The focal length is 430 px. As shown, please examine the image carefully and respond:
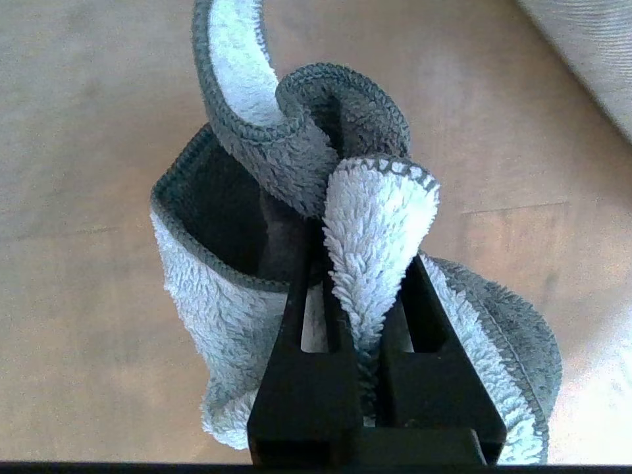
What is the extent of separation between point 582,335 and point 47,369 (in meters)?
0.501

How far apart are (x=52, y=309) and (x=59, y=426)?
0.259 feet

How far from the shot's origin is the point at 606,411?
515 millimetres

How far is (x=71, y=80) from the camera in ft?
0.786

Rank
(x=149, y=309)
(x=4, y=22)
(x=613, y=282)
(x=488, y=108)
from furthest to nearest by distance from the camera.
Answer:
1. (x=613, y=282)
2. (x=488, y=108)
3. (x=149, y=309)
4. (x=4, y=22)

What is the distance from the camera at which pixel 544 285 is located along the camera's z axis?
0.424 m

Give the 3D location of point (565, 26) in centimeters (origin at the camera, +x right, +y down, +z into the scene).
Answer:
(18.3, -15.4, 31.2)

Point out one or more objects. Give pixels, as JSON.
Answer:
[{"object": "grey cloth", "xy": [375, 224]}]

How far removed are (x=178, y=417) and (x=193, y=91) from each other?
0.729 feet

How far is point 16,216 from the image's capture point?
0.790 feet

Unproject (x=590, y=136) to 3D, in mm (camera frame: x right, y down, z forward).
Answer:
(256, -94, 399)

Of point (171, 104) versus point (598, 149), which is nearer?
point (171, 104)

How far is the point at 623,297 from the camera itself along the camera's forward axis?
472mm

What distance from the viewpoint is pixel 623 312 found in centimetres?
47.8

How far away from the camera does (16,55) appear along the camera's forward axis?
0.228 metres

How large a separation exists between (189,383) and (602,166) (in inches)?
16.54

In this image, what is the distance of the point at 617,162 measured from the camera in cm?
41.9

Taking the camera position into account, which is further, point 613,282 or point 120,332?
point 613,282
